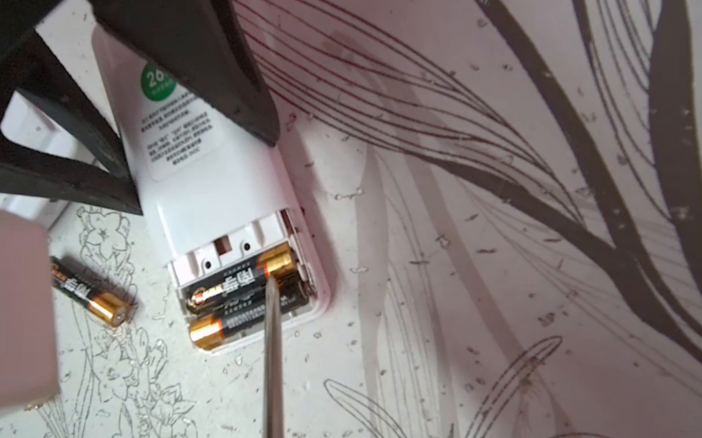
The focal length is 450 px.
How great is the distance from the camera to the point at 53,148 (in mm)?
162

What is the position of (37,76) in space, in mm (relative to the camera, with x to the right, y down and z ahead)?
(-108, -46, 140)

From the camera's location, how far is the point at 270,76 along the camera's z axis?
0.542 feet

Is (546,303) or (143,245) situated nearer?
(546,303)

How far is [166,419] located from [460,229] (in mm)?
127

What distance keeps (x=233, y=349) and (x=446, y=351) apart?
7.3 cm

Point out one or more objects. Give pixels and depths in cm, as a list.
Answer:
- long thin steel-shafted screwdriver [270, 370]: 11.1 cm

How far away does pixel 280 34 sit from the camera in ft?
0.544

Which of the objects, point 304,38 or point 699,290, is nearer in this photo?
point 699,290

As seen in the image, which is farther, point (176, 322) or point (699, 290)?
point (176, 322)

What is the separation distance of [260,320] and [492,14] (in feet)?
0.387

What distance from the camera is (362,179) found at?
157 millimetres

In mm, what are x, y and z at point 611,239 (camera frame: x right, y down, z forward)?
(72, 6, 144)

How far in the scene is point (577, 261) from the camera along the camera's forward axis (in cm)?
14.5

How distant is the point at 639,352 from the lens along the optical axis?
0.141 meters

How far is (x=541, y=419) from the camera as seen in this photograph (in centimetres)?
14.3

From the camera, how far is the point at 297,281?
0.145 m
